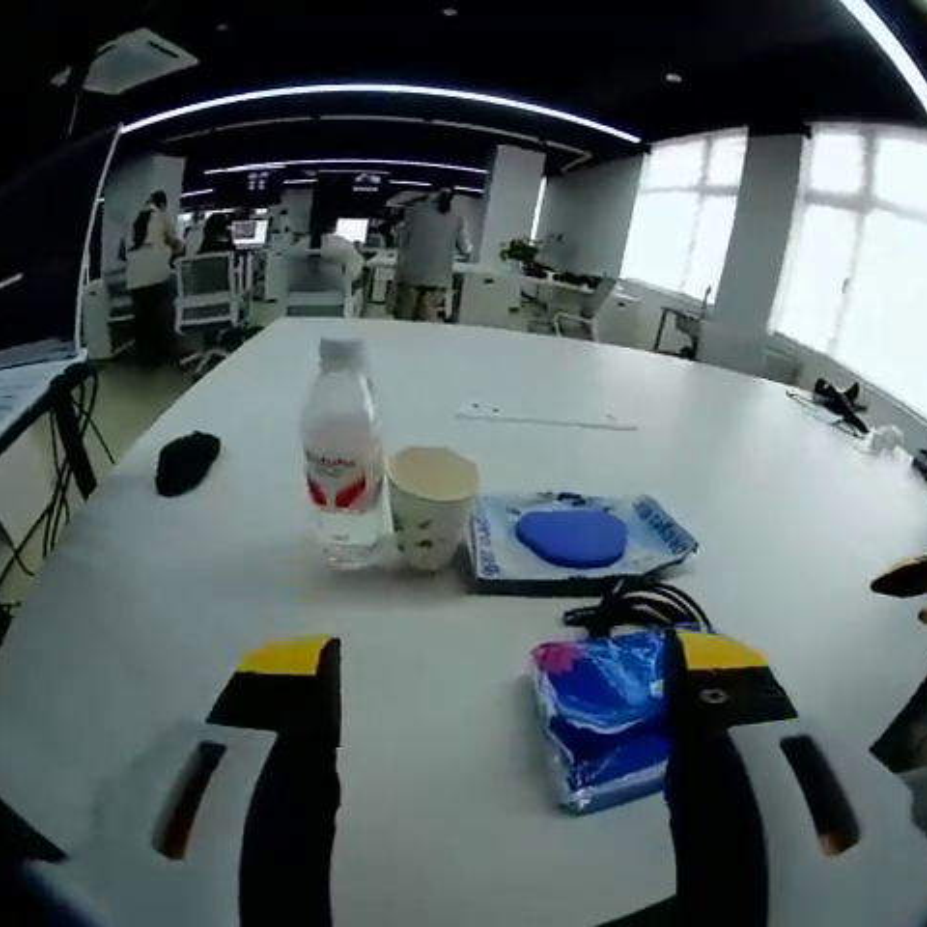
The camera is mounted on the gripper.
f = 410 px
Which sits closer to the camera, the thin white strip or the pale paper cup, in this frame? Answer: The pale paper cup.
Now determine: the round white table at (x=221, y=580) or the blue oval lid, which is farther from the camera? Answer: The blue oval lid.
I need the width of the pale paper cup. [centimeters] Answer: 5.4 cm.
